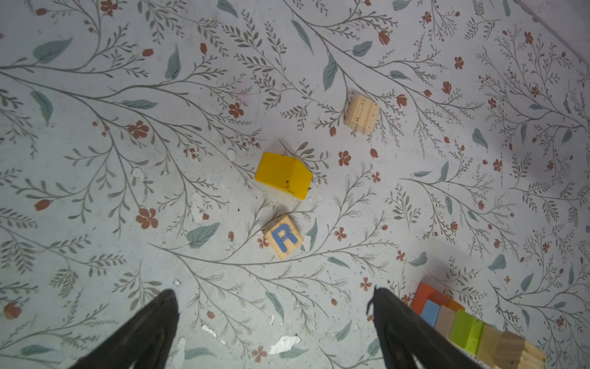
Query: Holding the gripper in place, would the plain wooden block at <360, 116> need a rightward shift to come in line with it?
Result: No
Query: Does the letter cube at <283, 236> lie more than 20 mm from the gripper's line of approach?
Result: Yes
Query: In screen terms, is the plain wooden block at <360, 116> up or down from the letter cube at <283, 236>?
Result: up
